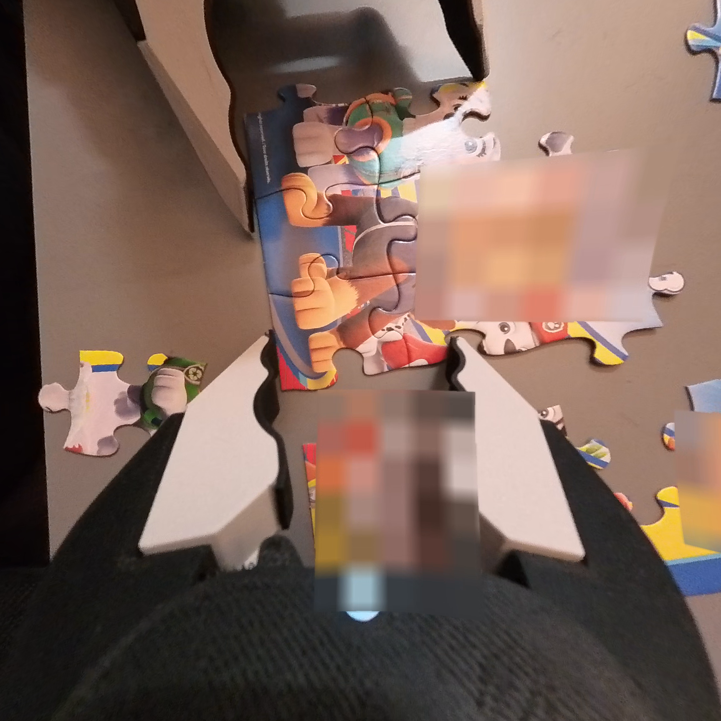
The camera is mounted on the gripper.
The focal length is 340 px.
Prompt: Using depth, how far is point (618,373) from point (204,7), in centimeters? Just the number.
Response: 20.6

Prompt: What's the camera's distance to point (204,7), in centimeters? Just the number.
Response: 10.5

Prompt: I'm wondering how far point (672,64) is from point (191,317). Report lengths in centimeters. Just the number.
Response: 26.3

